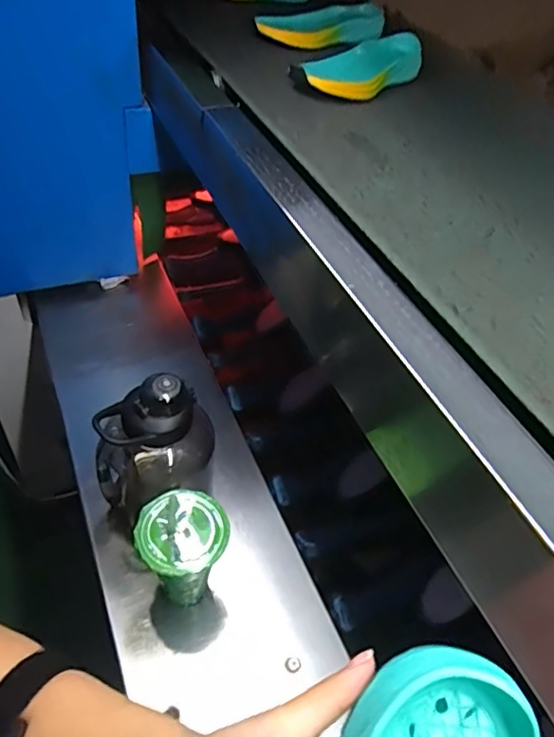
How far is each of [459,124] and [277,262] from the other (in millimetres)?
462

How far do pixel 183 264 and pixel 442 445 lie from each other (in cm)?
74.6

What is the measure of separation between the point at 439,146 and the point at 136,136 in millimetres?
496

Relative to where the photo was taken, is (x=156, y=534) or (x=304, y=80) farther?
(x=304, y=80)

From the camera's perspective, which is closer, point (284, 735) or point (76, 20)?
point (284, 735)

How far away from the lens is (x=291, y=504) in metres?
0.85

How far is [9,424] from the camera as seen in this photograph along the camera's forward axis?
1.22 meters

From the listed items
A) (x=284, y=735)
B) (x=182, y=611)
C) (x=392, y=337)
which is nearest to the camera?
(x=284, y=735)

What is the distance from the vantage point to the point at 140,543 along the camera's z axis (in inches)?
22.63

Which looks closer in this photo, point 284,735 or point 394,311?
point 284,735

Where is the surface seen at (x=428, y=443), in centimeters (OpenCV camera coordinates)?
(18.0, 9.0, 67.9)

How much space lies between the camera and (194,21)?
885mm

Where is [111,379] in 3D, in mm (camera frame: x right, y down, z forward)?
(-258, 17, 890)

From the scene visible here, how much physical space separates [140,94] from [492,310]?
2.290 feet

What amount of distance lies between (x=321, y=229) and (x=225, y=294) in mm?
697

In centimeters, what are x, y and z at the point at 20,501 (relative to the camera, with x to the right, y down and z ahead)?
(-73.2, 38.0, 163.1)

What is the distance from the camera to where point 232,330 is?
111.5 centimetres

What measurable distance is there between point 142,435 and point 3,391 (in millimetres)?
688

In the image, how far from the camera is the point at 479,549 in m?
0.74

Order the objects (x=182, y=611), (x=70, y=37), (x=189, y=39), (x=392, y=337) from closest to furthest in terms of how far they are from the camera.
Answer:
(x=392, y=337)
(x=182, y=611)
(x=70, y=37)
(x=189, y=39)

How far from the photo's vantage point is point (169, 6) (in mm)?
842

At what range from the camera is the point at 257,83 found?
78.3cm

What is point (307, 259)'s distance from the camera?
1026mm
